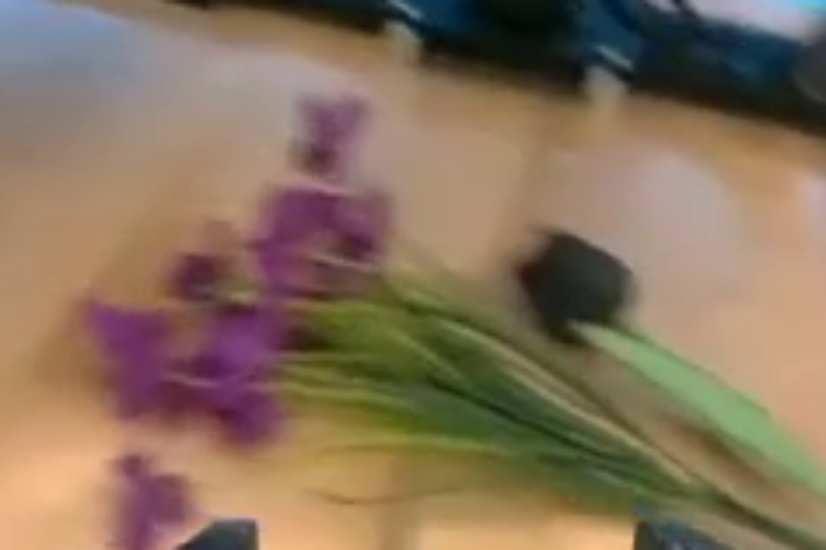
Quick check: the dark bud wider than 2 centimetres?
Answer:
yes
